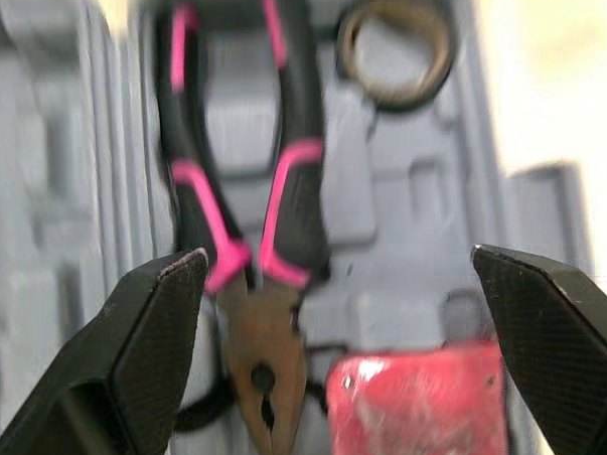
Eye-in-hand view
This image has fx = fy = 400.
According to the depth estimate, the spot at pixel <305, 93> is 13.2 centimeters from the camera.
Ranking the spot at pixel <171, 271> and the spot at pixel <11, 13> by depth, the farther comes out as the spot at pixel <11, 13>.
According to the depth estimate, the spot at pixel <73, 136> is 13.9 centimeters from the camera.
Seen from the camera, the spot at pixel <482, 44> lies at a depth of 13.7 centimeters.
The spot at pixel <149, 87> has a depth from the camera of 13.8 centimeters.
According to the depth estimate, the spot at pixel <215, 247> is 12.7 centimeters from the camera.
